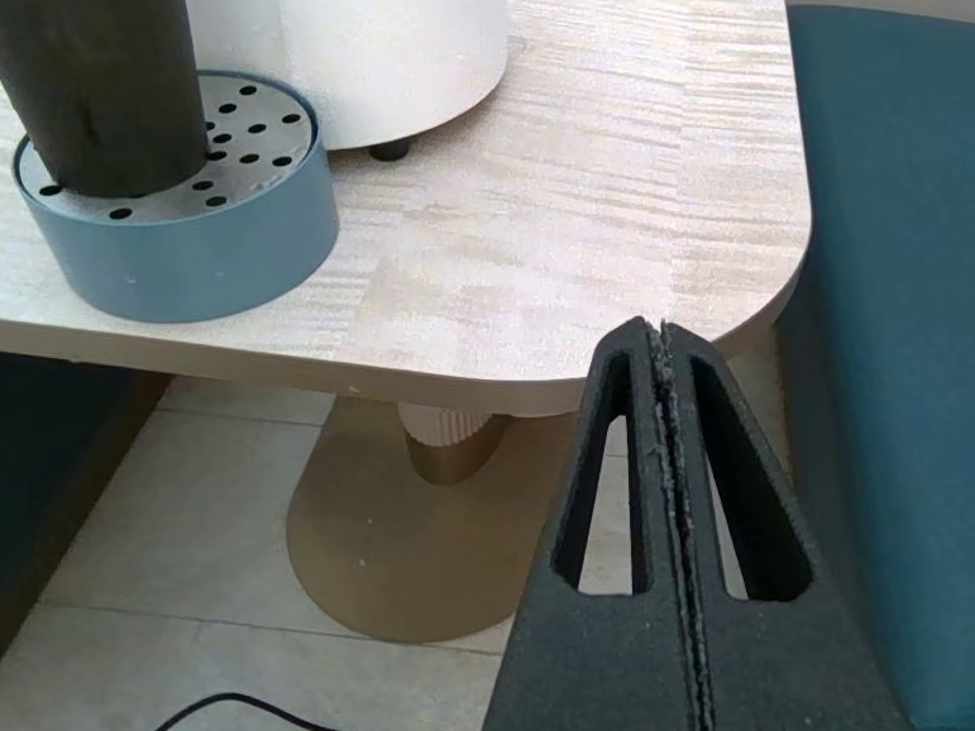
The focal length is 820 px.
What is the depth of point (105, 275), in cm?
31.8
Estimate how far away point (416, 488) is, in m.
1.172
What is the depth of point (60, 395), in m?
0.987
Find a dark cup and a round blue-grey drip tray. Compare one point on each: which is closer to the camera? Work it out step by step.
Dark cup: at (76, 53), depth ≈ 27.2 cm
Round blue-grey drip tray: at (183, 244), depth ≈ 31.1 cm
Depths: 27.2 < 31.1
Closer to the camera: dark cup
